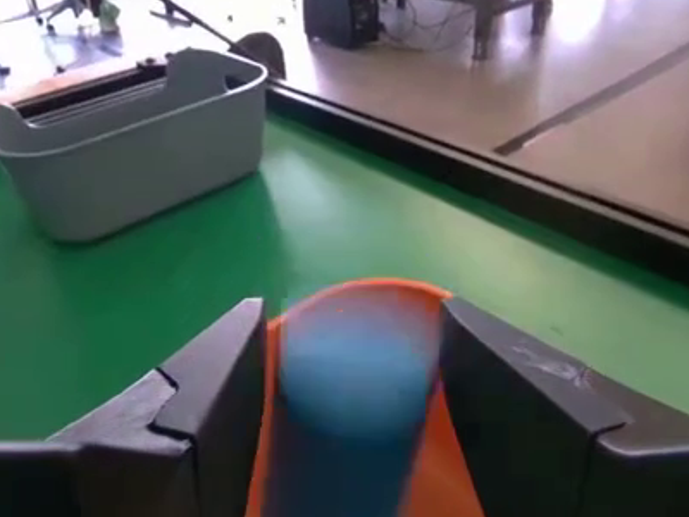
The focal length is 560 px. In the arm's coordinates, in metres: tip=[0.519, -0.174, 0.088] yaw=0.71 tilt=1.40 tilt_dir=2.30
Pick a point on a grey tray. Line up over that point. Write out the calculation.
Grey tray: pixel (105, 161)
Going straight down, the gripper lands: below the image
Error right in the image ~ -0.116 m
Error up in the image ~ 0.171 m
Image right, in the arm's axes = (cos(yaw), sin(yaw)) = (cos(0.71), sin(0.71)) = (0.758, 0.652)
Image up, in the arm's axes = (-sin(yaw), cos(yaw)) = (-0.652, 0.758)
Move = error right * image right + error up * image up = -0.116 * (0.758, 0.652) + 0.171 * (-0.652, 0.758) = (-0.199, 0.054) m
Goal = tip + move = (0.519, -0.174) + (-0.199, 0.054) = (0.320, -0.120) m
Distance to move = sqrt((-0.199)**2 + 0.054**2) = 0.206 m
Lined up already (within 0.02 m)? 0.206 >= 0.02, so no
